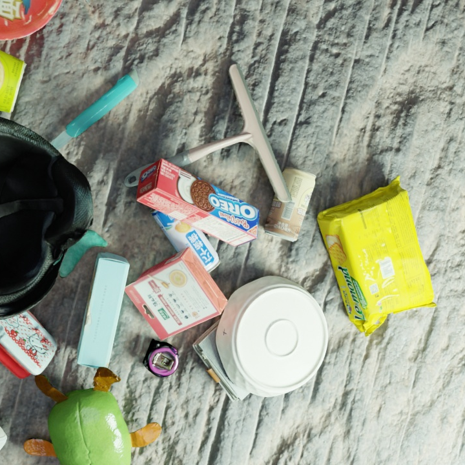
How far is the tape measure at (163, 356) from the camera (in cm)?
98.8
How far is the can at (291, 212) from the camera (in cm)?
99.4
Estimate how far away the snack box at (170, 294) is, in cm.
96.4
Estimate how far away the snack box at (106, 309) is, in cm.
94.5
